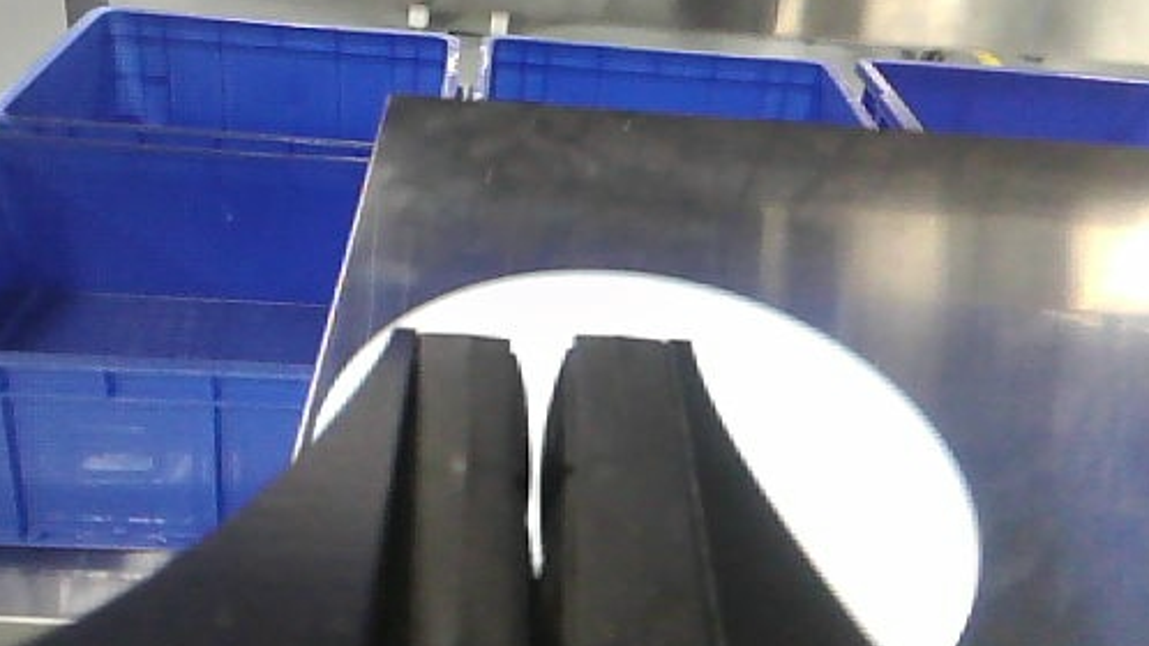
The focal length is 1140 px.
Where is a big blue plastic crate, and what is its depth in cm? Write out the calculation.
Position in the image: (543, 72)
Endpoints: (486, 66), (847, 94)
Span in pixels = √((847 - 486)² + (94 - 66)²) = 362 px
True span ≈ 41.0 cm
Depth = focal length × true span / span in pixels = 1140 × 41.0 / 362 = 129.1 cm
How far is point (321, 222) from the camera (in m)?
1.08
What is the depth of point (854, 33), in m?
0.57
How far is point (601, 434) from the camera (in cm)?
9.4
